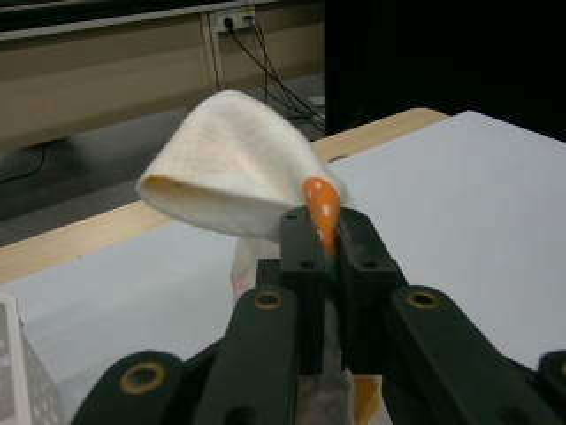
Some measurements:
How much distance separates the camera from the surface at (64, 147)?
The surface at (64, 147) is at a depth of 2210 millimetres.
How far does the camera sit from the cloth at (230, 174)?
The z-distance from the camera to the cloth at (230, 174) is 134 millimetres.
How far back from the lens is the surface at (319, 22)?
The range from the camera to the surface at (319, 22) is 1776 millimetres.
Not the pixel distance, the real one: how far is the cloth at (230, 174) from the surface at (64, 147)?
The 3D distance between the cloth at (230, 174) and the surface at (64, 147) comes to 2440 millimetres.
